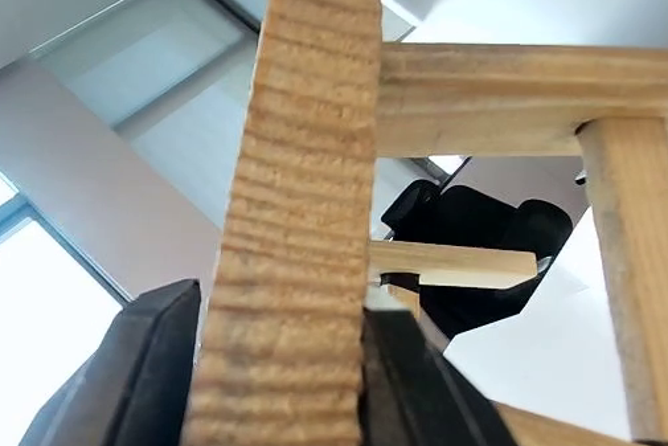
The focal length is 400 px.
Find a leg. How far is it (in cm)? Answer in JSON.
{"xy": [524, 97], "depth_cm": 11.8}
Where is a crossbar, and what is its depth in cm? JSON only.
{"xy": [643, 270], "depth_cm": 10.9}
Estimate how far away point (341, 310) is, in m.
0.075
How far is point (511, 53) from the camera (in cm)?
11.7
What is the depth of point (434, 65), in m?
0.114
